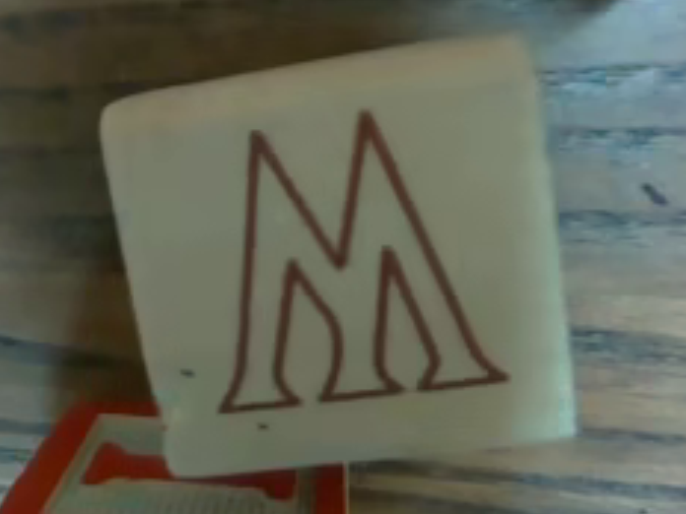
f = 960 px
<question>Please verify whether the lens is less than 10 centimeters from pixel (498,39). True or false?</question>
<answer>true</answer>
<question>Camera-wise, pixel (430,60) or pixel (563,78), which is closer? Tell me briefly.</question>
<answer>Pixel (430,60) is in front.</answer>
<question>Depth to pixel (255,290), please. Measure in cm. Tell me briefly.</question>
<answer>Pixel (255,290) sits about 6.9 centimeters away.</answer>
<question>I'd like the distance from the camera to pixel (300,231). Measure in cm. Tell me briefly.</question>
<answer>Looks like 6.8 centimeters.</answer>
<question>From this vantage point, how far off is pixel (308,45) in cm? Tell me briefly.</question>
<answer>It's roughly 9.4 centimeters from the lens.</answer>
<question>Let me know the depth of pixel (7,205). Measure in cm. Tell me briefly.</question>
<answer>Roughly 9.8 centimeters.</answer>
